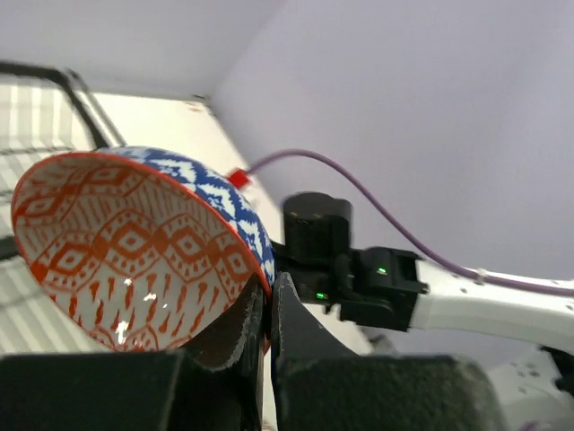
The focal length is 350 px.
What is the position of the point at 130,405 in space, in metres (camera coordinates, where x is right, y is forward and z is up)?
(-0.014, 0.031, -0.017)

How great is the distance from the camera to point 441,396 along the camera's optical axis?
0.031 m

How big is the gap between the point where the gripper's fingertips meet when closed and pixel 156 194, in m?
0.067

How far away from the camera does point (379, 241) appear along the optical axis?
2.515 ft

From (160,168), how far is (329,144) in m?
0.685

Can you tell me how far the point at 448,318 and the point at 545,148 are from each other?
420mm

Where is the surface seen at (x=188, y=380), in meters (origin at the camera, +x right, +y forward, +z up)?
(-0.011, 0.037, -0.017)

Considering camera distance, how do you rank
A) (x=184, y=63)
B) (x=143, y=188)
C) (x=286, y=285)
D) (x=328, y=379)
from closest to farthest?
1. (x=328, y=379)
2. (x=286, y=285)
3. (x=143, y=188)
4. (x=184, y=63)

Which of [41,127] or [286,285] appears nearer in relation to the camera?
[286,285]

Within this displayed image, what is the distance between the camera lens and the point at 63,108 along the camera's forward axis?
0.532 metres

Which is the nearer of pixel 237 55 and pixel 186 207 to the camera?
pixel 186 207

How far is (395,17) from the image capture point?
2.150 ft

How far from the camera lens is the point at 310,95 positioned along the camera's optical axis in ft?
2.525

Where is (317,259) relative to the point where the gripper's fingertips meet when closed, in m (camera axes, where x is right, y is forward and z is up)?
(0.033, 0.196, -0.015)

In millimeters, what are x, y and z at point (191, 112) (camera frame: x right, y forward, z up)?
(-222, 763, 231)

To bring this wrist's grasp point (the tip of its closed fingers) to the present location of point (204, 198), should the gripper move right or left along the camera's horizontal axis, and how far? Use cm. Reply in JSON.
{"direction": "left", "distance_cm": 2.1}

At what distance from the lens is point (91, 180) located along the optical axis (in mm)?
150

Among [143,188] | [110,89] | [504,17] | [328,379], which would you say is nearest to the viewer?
[328,379]

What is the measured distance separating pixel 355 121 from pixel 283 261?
47.2cm

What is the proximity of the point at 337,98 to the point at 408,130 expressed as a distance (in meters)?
0.166

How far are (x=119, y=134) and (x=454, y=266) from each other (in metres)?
0.545

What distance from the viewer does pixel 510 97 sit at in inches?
23.25

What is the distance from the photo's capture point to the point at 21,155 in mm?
444

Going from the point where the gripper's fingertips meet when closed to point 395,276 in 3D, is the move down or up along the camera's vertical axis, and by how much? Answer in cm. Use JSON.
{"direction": "down", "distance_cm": 3.2}

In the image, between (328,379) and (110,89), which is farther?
(110,89)

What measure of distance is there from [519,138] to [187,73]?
65.3 centimetres

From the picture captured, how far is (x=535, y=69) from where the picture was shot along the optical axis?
0.564 meters
